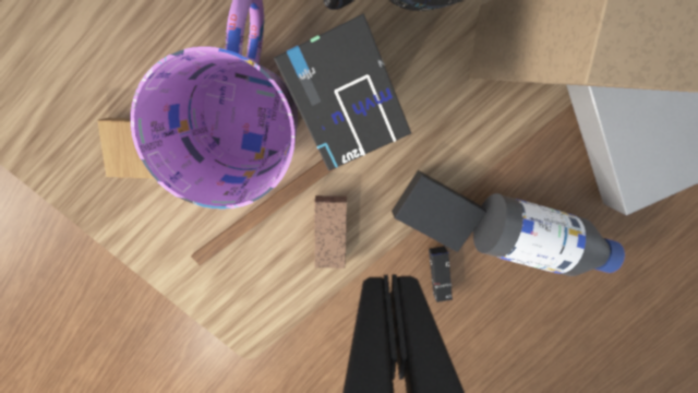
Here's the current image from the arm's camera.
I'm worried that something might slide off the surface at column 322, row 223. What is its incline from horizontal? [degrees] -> 0 degrees
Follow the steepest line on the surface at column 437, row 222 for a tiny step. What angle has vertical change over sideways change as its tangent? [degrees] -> 0 degrees
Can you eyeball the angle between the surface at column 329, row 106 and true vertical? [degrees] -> 90 degrees
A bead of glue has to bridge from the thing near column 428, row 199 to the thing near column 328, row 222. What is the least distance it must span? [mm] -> 42 mm
